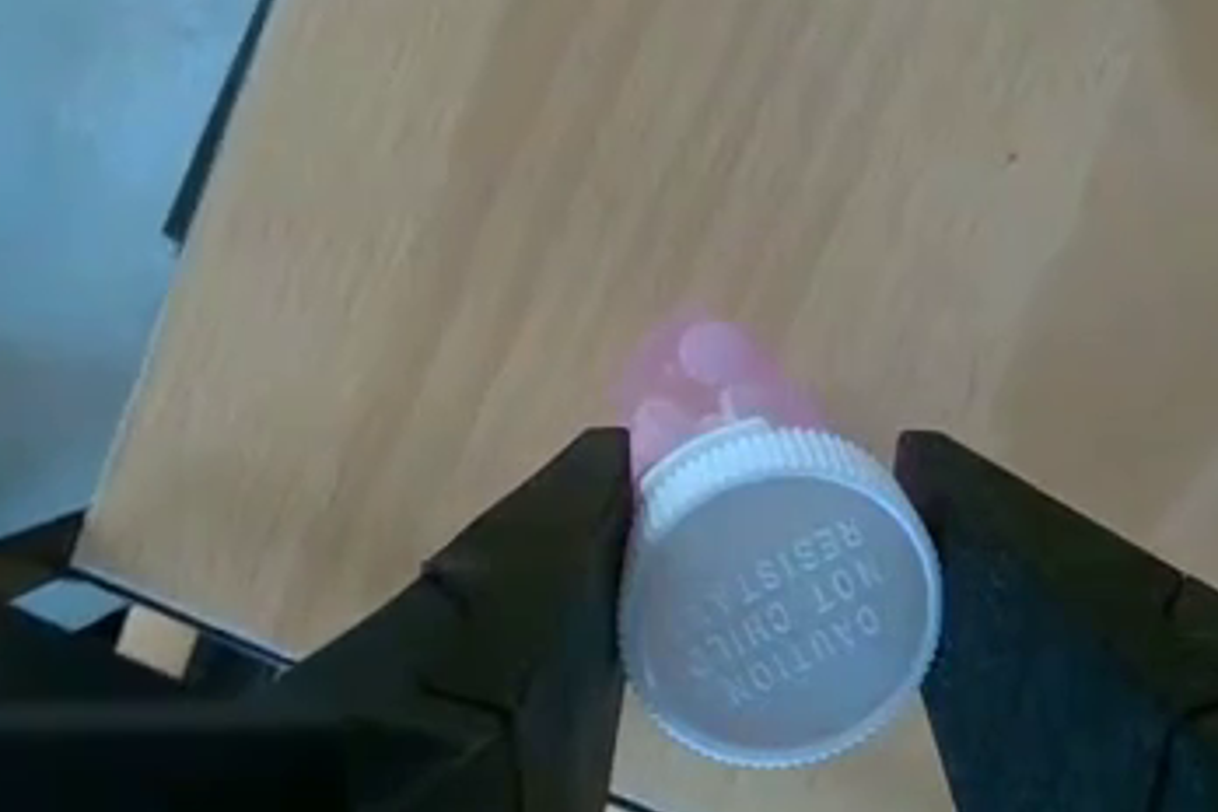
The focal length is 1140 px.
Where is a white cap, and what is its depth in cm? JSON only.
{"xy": [785, 593], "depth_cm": 9.0}
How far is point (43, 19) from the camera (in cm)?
120.1
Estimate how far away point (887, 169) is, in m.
0.155
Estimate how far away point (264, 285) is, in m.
0.162
